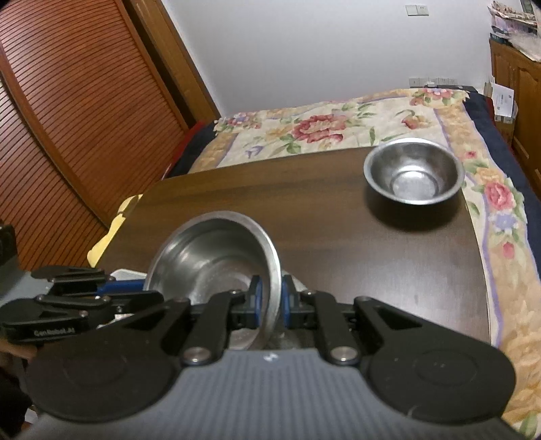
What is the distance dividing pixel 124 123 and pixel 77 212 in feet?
1.49

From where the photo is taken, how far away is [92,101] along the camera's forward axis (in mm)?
765

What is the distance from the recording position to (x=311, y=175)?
0.38 metres

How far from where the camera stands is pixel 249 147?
1119 mm

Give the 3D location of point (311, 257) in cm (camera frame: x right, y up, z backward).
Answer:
(4.5, -4.0, -28.2)

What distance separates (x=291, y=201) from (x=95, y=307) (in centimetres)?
28.5

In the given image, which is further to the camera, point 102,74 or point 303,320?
point 102,74

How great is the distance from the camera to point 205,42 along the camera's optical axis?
1716 millimetres

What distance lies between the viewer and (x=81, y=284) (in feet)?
0.62

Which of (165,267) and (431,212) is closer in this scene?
(165,267)

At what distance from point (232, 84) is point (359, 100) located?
134.9cm

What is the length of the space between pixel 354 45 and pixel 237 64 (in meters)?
0.99

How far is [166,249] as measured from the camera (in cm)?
18.2

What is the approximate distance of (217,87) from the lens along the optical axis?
2062 mm

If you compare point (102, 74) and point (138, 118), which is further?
point (138, 118)

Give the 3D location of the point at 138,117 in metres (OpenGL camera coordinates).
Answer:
(-0.637, 0.499, -1.000)

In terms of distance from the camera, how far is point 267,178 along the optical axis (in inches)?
16.65

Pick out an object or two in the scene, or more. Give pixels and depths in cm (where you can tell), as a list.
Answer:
- smaller steel bowl [413,172]: 30.1 cm
- slatted wooden door [68,101]
- floral cover [321,128]: 103.5 cm
